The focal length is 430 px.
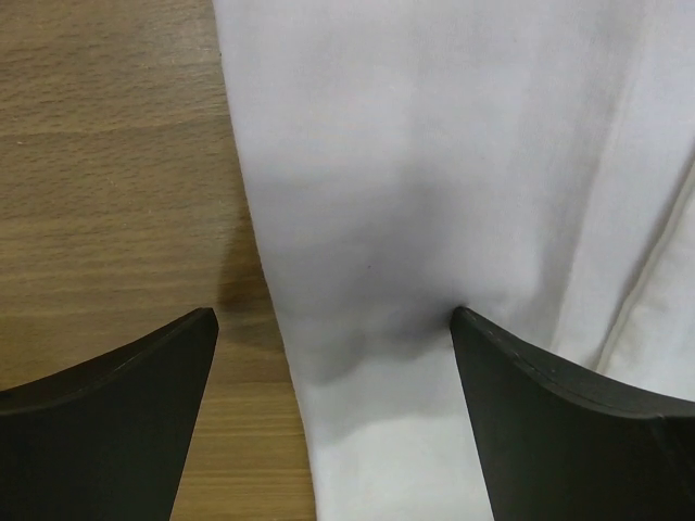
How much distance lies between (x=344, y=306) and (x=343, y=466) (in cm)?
8.4

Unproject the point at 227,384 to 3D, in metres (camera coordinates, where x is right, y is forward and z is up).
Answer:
(-0.051, 0.177, -0.050)

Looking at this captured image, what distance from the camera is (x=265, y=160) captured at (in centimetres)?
12.6

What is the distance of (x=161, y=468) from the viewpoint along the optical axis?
0.108 metres

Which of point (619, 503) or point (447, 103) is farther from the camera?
point (447, 103)

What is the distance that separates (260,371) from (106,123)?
104 mm

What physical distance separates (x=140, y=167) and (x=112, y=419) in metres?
0.082

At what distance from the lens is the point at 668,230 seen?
130 millimetres

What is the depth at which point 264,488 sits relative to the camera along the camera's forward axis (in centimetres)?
20.8

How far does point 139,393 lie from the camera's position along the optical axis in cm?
9.7

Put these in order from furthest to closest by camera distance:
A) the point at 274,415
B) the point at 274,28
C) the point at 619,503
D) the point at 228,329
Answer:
the point at 274,415 > the point at 228,329 > the point at 274,28 > the point at 619,503

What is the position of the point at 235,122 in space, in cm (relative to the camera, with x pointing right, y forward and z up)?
(-3.3, 12.3, 4.2)

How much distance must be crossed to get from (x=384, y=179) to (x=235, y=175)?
0.048 metres

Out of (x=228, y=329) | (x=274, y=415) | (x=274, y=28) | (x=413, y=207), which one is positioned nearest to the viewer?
(x=274, y=28)

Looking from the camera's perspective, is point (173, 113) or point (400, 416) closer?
point (173, 113)

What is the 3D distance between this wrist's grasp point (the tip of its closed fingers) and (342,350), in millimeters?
20

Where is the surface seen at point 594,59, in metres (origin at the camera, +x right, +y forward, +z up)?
(0.063, 0.108, 0.053)

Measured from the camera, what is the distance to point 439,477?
191 mm

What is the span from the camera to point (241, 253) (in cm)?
14.8

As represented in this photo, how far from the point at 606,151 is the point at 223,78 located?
11.1 centimetres

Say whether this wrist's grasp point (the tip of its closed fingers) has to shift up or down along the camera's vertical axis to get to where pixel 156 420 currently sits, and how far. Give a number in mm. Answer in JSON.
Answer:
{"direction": "down", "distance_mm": 20}

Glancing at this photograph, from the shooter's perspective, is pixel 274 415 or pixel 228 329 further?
pixel 274 415

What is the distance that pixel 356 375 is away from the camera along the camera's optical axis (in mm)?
169

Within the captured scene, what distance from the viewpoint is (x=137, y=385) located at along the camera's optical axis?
97 millimetres

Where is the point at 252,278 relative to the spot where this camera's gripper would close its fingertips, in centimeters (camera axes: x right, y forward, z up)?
(-2.9, 0.3, 1.4)

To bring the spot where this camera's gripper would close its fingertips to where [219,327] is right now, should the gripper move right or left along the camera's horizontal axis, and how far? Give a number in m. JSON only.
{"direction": "left", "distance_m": 0.044}

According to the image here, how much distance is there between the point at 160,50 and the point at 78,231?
7.0 centimetres
